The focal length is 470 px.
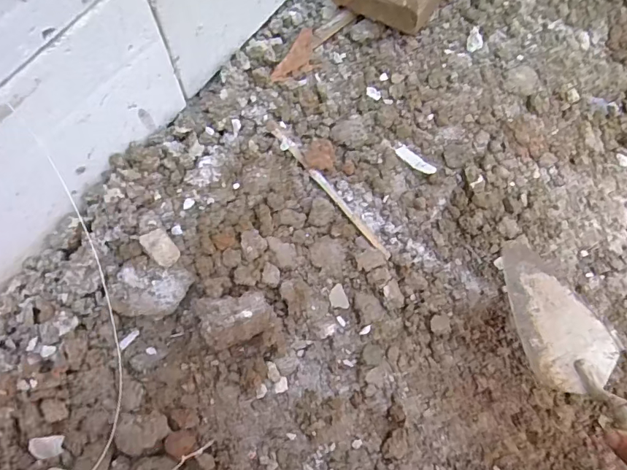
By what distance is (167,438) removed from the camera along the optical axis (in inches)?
19.30

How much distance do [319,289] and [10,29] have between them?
391 mm

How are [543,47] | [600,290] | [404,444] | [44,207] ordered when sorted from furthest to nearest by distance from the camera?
[543,47] → [600,290] → [404,444] → [44,207]

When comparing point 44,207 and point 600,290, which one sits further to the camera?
point 600,290

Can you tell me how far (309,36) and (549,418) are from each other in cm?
57.5

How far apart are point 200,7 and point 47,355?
0.41m

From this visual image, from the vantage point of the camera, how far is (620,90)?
26.88 inches

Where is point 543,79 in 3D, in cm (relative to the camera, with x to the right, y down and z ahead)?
(33.1, -22.5, 67.2)

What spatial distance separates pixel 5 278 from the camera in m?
0.48

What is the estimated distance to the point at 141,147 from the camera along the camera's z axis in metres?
0.53

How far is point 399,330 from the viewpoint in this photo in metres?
0.56

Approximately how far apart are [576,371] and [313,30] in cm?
52.1

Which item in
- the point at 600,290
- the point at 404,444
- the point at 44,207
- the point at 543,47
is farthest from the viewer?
the point at 543,47

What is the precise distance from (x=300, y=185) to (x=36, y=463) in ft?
1.37

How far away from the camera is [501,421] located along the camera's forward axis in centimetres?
55.6

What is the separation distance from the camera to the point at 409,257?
0.59m

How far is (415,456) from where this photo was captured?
51.8 centimetres

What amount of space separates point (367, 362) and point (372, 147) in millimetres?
281

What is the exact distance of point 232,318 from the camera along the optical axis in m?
0.50

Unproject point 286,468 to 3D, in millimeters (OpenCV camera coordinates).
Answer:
(-29, 254, 507)

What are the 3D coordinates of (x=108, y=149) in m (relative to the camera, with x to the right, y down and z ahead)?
(-0.222, -0.093, 0.505)

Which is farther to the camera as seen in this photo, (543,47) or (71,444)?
(543,47)

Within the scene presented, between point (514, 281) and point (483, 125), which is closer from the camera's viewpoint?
point (514, 281)
